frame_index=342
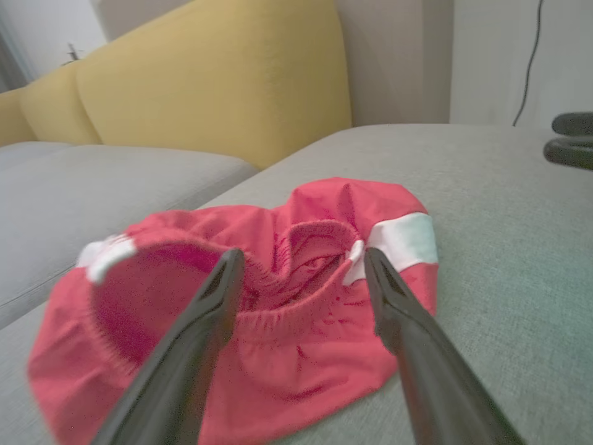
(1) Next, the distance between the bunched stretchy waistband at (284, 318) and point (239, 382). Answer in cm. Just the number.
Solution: 3.8
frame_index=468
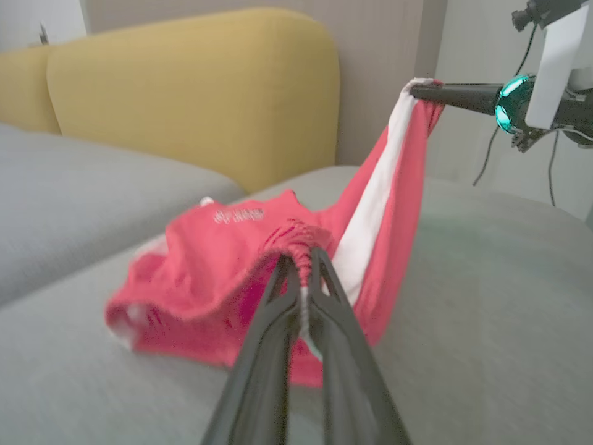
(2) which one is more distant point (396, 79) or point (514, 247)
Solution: point (396, 79)
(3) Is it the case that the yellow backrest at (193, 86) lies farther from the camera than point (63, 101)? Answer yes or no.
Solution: no
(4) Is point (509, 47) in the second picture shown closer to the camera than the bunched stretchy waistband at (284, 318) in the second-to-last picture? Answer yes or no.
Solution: no
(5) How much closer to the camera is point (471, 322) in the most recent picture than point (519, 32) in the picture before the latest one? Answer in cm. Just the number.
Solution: 52.5
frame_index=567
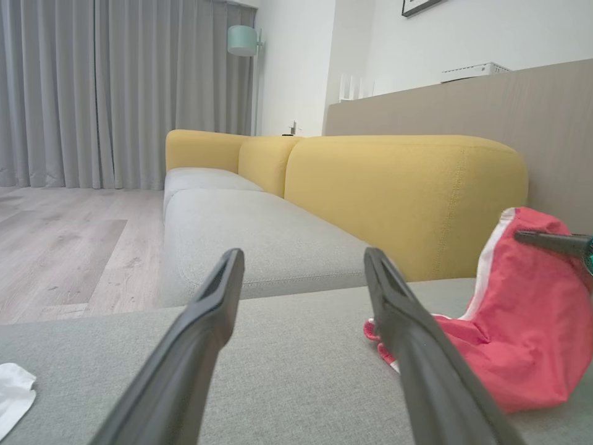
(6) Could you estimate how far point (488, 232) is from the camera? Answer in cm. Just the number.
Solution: 74.8
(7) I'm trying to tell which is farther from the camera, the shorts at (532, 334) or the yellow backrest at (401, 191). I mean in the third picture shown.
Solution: yellow backrest
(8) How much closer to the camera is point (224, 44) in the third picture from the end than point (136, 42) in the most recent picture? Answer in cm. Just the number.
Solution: 247.1
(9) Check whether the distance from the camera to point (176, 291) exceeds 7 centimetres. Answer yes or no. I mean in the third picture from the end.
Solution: yes
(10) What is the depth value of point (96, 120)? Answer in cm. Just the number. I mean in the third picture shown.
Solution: 313.2
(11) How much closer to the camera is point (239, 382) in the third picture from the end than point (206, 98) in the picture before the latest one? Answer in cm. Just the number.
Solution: 57.0
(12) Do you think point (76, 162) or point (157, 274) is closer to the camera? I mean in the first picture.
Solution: point (157, 274)
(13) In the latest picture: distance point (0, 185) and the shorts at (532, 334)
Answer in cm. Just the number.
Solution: 413.6
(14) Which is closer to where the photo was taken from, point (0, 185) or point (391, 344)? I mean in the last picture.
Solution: point (391, 344)
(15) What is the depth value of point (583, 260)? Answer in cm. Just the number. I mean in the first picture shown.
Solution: 20.8
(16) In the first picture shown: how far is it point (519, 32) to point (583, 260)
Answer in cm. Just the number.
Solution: 82.6
